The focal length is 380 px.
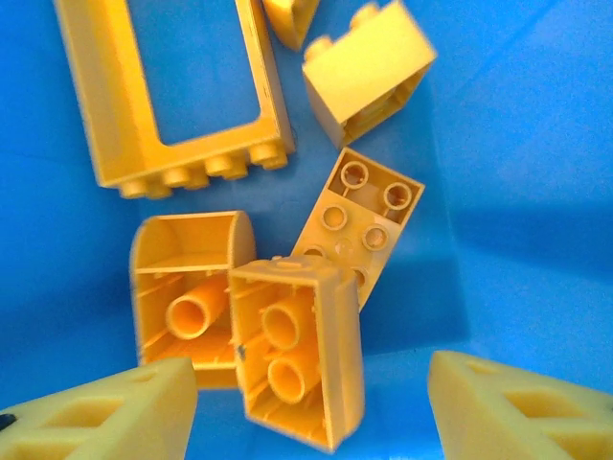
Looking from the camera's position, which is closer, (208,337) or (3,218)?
(3,218)

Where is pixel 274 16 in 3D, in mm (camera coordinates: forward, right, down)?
(127, -11, -73)

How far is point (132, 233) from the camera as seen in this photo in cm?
14.6

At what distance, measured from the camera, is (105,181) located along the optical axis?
123 mm

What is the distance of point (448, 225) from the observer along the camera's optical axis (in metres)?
0.14

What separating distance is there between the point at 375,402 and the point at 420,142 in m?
0.10

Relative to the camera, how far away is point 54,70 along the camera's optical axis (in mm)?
122

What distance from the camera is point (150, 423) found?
0.07 m

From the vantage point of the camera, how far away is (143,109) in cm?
14.7

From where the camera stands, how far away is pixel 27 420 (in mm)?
63

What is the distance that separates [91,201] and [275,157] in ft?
0.21

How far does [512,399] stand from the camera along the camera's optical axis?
7.0cm

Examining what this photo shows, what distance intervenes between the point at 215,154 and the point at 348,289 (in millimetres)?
60

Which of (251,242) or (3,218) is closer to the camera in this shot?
(3,218)

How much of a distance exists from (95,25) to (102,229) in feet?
0.25

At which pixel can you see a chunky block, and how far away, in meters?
[369,67], 0.100 meters

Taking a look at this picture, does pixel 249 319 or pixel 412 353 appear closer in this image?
pixel 249 319

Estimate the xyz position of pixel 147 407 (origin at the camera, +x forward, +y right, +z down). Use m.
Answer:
(0.068, -0.030, 0.033)
